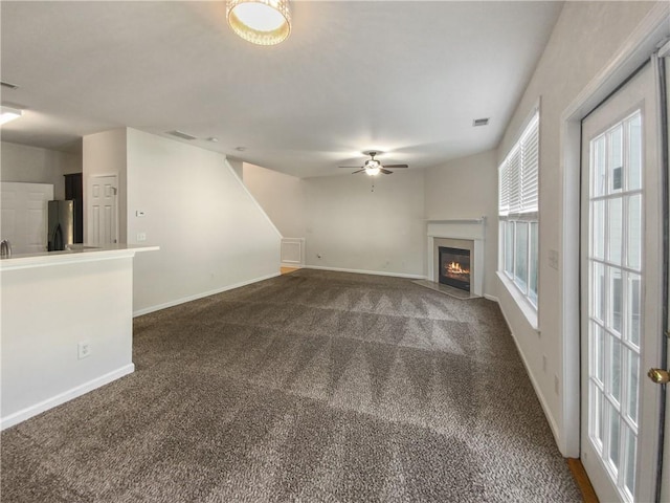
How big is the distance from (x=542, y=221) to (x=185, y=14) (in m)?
2.81

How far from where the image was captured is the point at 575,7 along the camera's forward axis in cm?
157

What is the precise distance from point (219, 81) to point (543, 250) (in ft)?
10.0

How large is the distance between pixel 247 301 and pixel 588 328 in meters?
4.53

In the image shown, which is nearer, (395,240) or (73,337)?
(73,337)

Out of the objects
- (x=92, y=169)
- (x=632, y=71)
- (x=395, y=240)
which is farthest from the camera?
(x=395, y=240)

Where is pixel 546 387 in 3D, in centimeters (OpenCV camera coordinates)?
(147, 94, 201)

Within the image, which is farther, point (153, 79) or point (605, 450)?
point (153, 79)

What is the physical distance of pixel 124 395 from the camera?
2.22m

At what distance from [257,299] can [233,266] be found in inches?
49.1

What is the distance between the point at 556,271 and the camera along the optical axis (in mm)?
1822

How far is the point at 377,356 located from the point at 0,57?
4.07 metres

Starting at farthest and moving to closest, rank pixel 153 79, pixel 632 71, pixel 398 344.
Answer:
pixel 398 344 → pixel 153 79 → pixel 632 71

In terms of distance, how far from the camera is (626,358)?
1.18 metres

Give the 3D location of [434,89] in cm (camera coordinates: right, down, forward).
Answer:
(96, -155, 278)

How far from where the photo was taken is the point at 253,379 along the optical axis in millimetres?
2471

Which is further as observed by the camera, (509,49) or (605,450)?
(509,49)

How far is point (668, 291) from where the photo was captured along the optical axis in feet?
3.10

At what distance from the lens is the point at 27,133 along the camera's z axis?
4230mm

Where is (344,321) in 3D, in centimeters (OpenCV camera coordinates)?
(14, 96, 399)

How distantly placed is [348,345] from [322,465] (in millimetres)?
1643

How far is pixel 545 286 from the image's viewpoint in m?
2.04

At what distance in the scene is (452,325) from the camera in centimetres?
386
